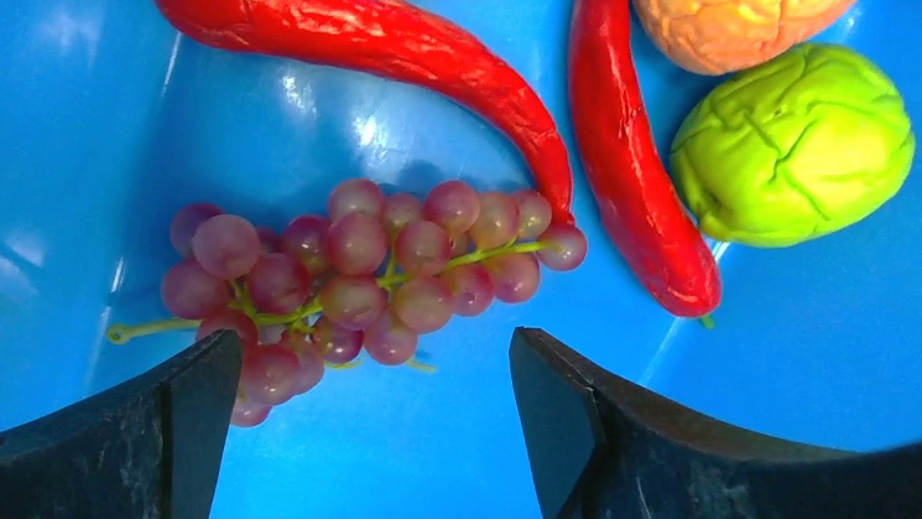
required lateral move for the peach-coloured fruit at column 727, row 17:
right
the red chili at column 646, row 223 horizontal side vs hand:
right
finger-to-green round fruit at column 792, row 154 gap:
14.3 cm
